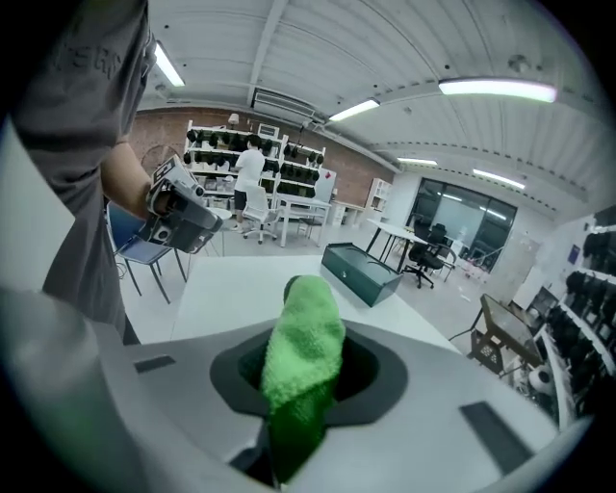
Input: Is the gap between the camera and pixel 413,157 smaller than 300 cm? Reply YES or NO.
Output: NO
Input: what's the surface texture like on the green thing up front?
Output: It looks fuzzy and nubby, like terry or microfiber fabric.
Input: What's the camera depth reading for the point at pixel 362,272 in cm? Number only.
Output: 40
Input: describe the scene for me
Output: It's a bright workshop or lab room with white tables, office chairs and shelves full of dark items along the walls. Someone in a dark shirt stands close on the left holding a gray handheld device, and another person in a white top is by the shelves at the back. A dark green box sits on the white table in front, with a fuzzy green item close to the camera.
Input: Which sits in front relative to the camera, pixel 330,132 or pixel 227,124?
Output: pixel 227,124
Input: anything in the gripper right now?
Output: Yes, it appears to be holding a fuzzy green piece of cloth.
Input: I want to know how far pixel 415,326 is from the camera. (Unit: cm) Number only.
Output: 32
